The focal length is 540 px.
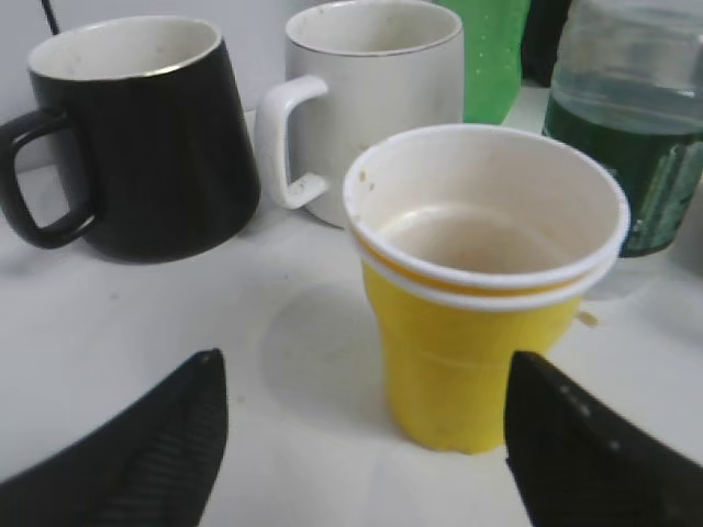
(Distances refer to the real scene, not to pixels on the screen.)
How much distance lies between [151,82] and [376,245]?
13.3cm

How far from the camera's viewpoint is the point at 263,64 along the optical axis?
36.2 centimetres

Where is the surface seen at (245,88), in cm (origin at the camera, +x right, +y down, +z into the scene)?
(-7.1, -10.6, 36.5)

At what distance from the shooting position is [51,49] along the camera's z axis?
0.761 feet

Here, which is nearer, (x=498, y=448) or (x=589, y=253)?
(x=589, y=253)

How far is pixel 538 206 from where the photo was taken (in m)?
0.15

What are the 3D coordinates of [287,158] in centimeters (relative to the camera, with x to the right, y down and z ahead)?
(-3.5, -4.7, 29.2)

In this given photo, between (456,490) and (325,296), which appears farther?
(325,296)

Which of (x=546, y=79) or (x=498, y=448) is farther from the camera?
(x=546, y=79)

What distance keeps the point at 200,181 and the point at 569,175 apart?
0.15m

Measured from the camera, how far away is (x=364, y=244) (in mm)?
126

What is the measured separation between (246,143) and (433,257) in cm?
12.8

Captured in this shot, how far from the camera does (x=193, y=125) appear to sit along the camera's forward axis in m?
0.23

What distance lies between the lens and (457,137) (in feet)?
0.52

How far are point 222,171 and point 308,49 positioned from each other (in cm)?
6.5

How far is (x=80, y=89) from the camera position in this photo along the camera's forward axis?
0.20 metres

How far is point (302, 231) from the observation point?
0.26 meters

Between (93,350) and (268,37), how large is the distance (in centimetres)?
23.3

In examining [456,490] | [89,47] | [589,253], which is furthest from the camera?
[89,47]

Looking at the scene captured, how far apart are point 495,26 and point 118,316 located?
24.5 cm

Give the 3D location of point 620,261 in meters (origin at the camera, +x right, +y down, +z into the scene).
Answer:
(0.104, 0.006, 0.211)

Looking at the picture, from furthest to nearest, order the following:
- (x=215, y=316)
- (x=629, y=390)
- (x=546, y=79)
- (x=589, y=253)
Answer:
(x=546, y=79) > (x=215, y=316) > (x=629, y=390) > (x=589, y=253)

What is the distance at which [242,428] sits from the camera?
180 millimetres
